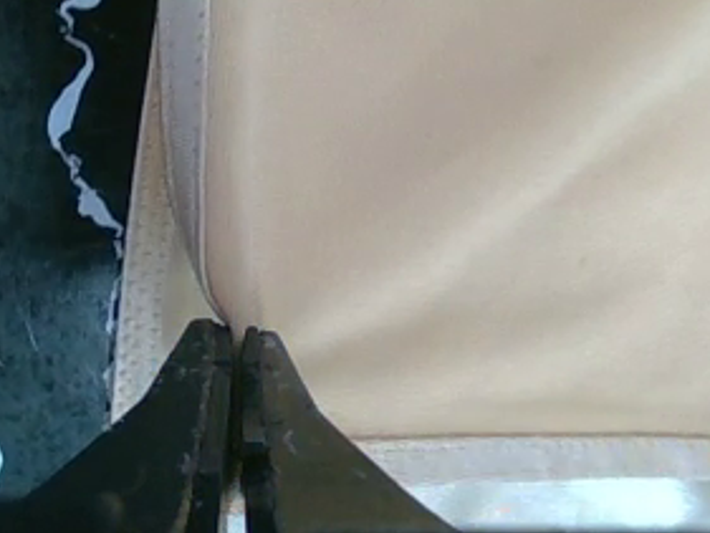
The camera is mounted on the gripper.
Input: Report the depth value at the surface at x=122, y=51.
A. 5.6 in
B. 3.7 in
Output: A
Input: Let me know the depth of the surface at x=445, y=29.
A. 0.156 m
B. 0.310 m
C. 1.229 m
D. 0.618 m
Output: A
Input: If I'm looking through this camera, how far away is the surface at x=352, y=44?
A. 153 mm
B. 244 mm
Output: A
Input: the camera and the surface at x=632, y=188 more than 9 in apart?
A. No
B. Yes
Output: A
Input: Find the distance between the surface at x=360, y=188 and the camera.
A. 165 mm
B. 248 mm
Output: A
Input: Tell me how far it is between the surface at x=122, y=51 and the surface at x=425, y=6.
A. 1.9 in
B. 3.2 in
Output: A
